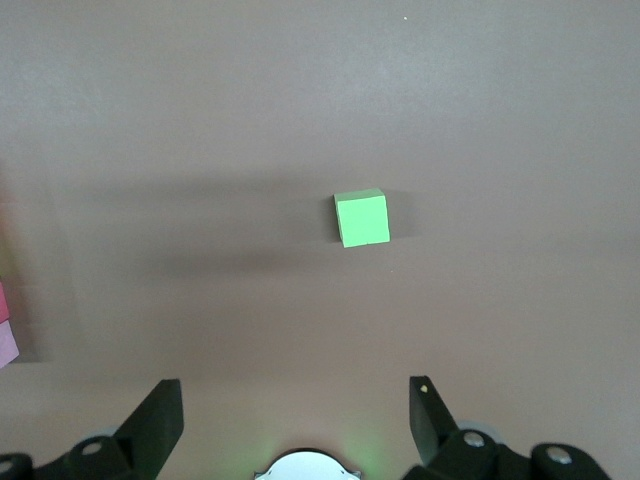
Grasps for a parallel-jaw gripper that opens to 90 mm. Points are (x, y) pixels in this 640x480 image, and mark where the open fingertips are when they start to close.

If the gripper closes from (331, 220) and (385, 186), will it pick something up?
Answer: Yes

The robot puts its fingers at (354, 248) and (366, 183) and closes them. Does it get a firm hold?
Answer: Yes

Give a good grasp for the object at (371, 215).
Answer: [[331, 220], [391, 211]]

